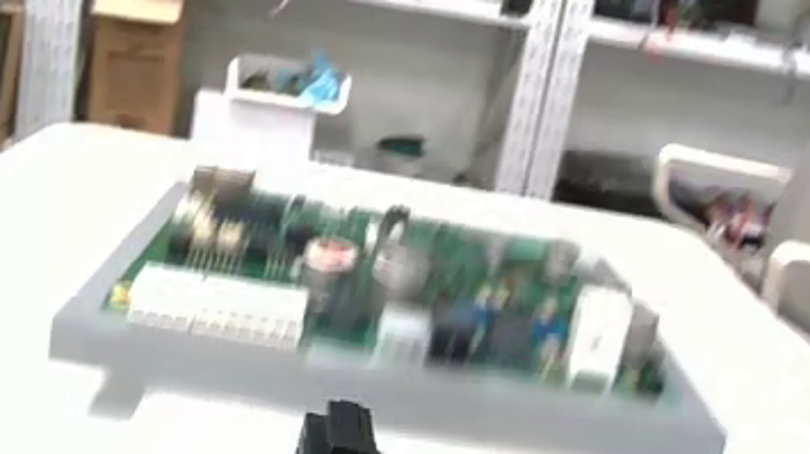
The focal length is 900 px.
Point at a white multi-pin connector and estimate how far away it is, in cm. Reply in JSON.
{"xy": [181, 300], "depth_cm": 26.3}
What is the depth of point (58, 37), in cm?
250.3
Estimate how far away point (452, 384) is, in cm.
25.6
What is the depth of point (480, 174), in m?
2.836
